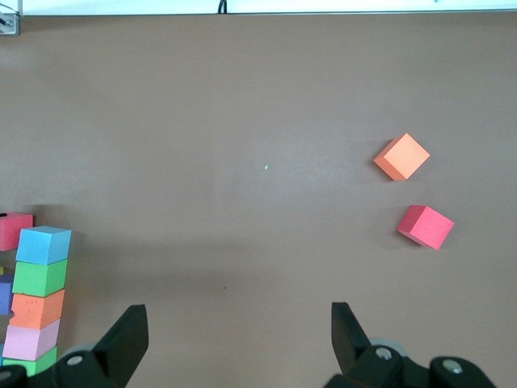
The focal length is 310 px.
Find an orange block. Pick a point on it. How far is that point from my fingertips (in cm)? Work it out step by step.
Where the fingertips would meet: at (239, 309), depth ≈ 16.4 cm
Orange block: at (402, 155), depth ≈ 57.2 cm
Ahead = object depth − fingertip depth = 57.2 − 16.4 = 40.8 cm
Right of the fingertips ≈ 27.2 cm
Down from the fingertips ≈ -13.3 cm
Total distance = √(ahead² + right² + down²) = √(40.8² + 27.2² + (-13.3)²) = 50.8 cm
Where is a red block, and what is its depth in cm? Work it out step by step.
Location: (422, 224)
Edge pixels: (416, 242), (435, 210)
Apparent size = √((435 − 416)² + (242 − 210)²) = 37 px
Real size ≈ 6.8 cm
Distance = focal length × real size ÷ apparent size = 310 × 6.8 ÷ 37 = 57.0 cm
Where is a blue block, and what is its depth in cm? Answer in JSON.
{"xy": [44, 246], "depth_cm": 56.8}
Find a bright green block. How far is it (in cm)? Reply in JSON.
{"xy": [45, 361], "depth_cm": 60.0}
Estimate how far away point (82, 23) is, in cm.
63.7
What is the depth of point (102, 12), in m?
0.63
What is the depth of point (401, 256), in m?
0.63
